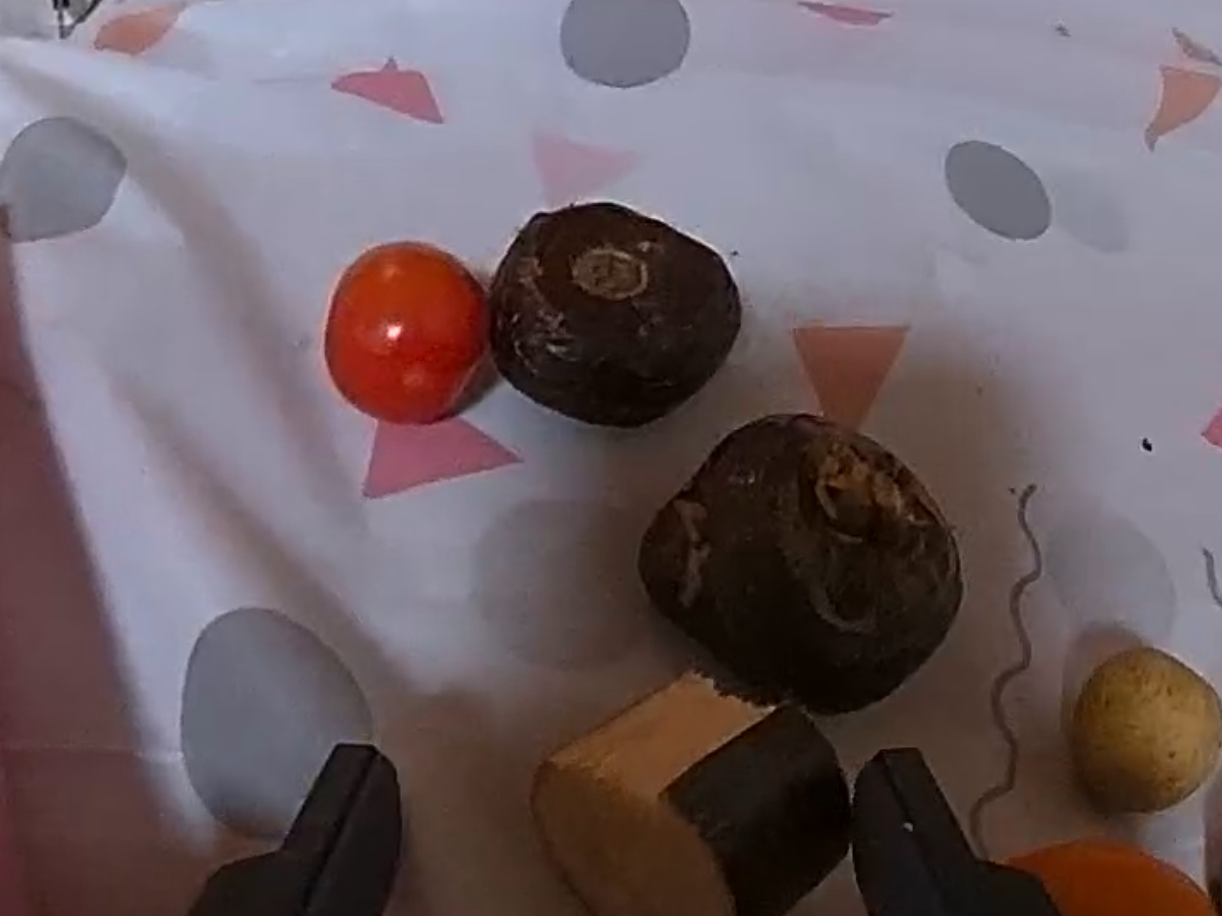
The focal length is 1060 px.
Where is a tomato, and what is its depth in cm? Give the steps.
Location: (404, 332)
Edges: (406, 243), (406, 427)
Size in the image = 427 - 243 = 184 px
Real size: about 3.0 cm
Distance = focal length * real size / size in the image = 1060 * 3.0 / 184 = 17.3 cm
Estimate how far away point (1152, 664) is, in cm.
14.9
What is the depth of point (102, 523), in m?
0.145
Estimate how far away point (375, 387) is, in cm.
16.5
